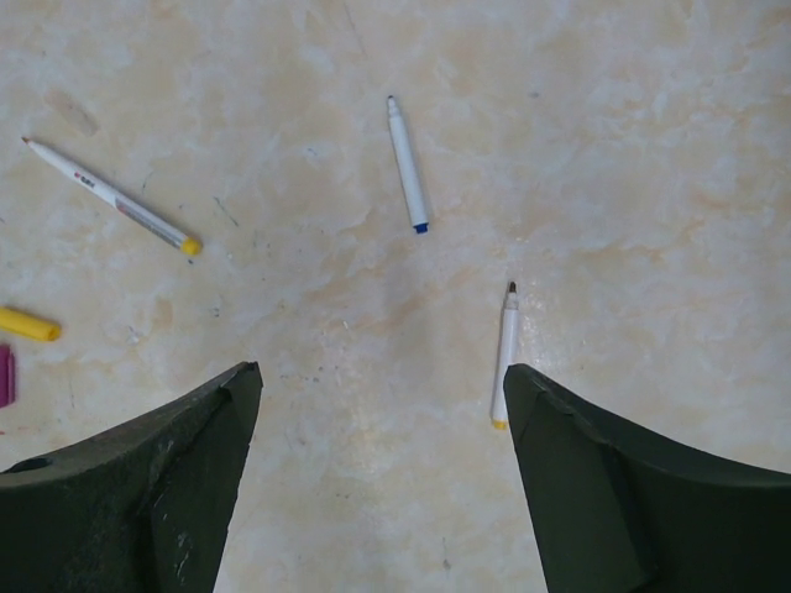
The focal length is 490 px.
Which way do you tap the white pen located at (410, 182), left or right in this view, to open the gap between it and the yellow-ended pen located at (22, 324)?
Right.

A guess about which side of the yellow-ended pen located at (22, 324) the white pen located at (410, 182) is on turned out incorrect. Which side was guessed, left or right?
Left.

